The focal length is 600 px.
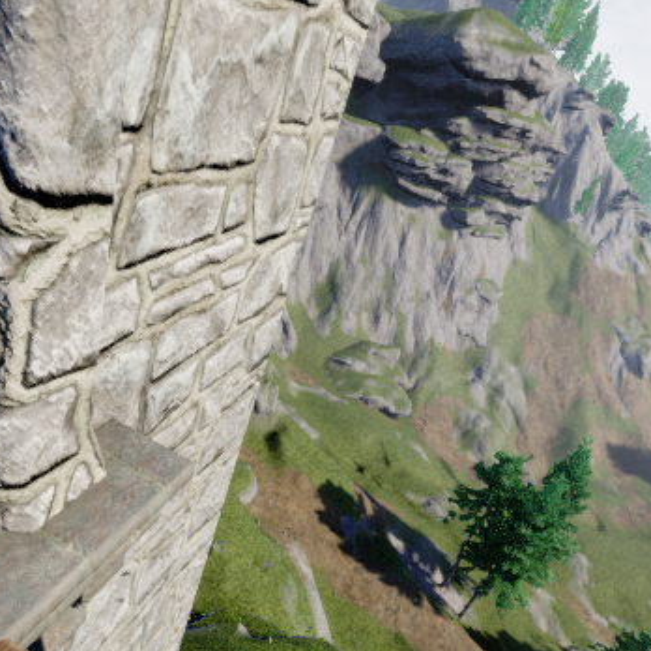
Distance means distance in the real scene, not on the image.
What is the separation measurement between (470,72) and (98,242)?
3170 inches

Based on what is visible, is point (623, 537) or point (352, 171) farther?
point (352, 171)

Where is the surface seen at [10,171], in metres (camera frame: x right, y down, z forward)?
(-0.91, -0.44, 1.66)

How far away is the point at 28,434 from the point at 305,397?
211 ft

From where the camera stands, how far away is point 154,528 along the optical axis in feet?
14.5

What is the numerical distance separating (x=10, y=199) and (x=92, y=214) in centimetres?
30

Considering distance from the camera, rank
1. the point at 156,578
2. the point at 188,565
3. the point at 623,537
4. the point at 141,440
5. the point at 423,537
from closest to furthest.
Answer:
the point at 141,440 < the point at 156,578 < the point at 188,565 < the point at 423,537 < the point at 623,537

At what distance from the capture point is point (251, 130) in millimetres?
3236

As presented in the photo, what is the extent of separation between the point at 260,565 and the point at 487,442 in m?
55.2

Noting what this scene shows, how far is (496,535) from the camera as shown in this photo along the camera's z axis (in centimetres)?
3946

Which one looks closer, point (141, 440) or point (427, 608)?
point (141, 440)

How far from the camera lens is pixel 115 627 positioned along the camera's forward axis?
14.8 ft

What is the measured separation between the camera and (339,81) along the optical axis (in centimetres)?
415

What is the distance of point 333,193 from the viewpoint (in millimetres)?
79111

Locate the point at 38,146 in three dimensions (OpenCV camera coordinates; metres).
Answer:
(-0.82, -0.51, 1.66)

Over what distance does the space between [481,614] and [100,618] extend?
47000mm

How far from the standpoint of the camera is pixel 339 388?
7141 cm

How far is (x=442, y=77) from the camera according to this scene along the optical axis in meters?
76.6

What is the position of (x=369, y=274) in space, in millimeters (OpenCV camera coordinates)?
(5452, -6698, 80008)

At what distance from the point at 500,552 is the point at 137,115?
43032 millimetres

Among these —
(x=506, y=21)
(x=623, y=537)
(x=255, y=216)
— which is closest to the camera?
(x=255, y=216)

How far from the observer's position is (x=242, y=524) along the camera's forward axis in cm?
2689

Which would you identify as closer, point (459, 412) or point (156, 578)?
point (156, 578)
